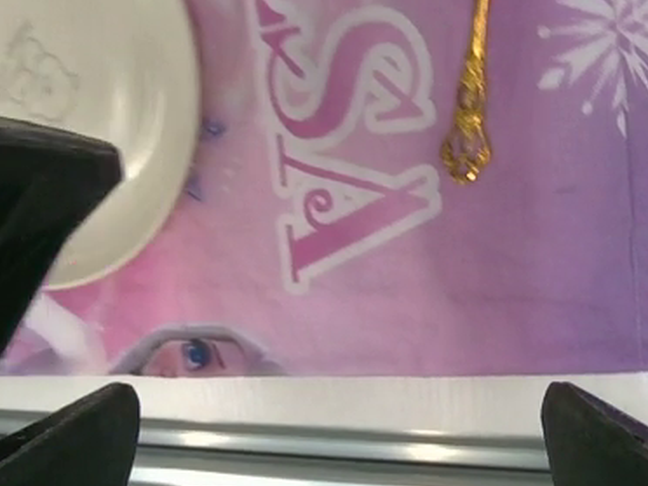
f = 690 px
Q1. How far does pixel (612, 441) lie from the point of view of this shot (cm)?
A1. Pixel (612, 441) sits about 10.6cm away.

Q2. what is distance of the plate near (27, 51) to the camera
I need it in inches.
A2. Close to 13.4in.

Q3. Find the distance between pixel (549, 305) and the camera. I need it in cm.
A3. Somewhere near 28.5cm.

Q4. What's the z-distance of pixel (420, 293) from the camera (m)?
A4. The camera is 0.301m from pixel (420, 293).

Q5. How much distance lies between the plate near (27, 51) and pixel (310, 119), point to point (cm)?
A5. 14.6cm or so.

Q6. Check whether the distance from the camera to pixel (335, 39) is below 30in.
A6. yes

